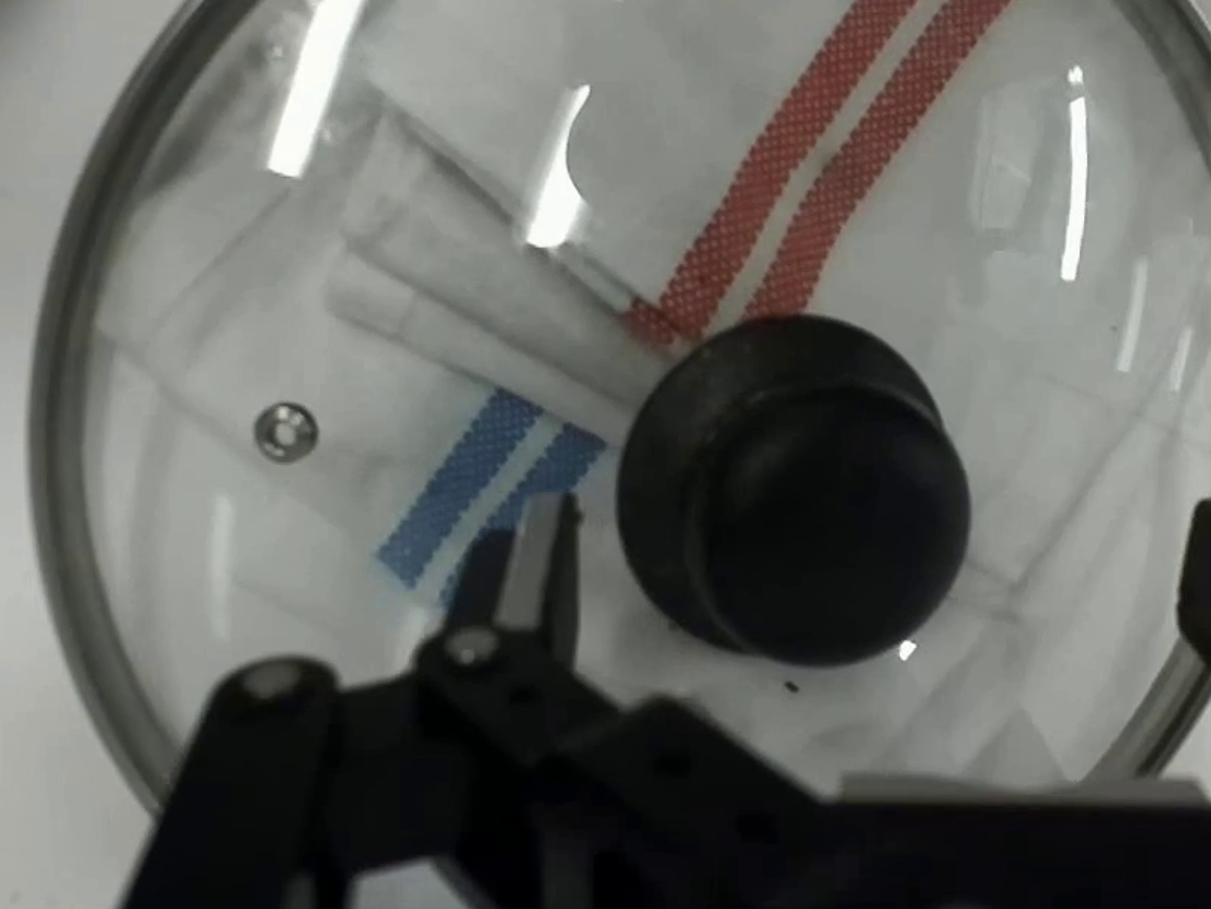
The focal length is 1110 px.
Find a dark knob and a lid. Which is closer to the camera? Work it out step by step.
Dark knob: at (790, 465), depth ~ 15.8 cm
Lid: at (562, 115), depth ~ 18.3 cm
Comparison: 15.8 < 18.3
Closer: dark knob
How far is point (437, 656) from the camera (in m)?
0.114
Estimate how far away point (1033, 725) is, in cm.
25.3
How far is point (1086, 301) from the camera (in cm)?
21.7
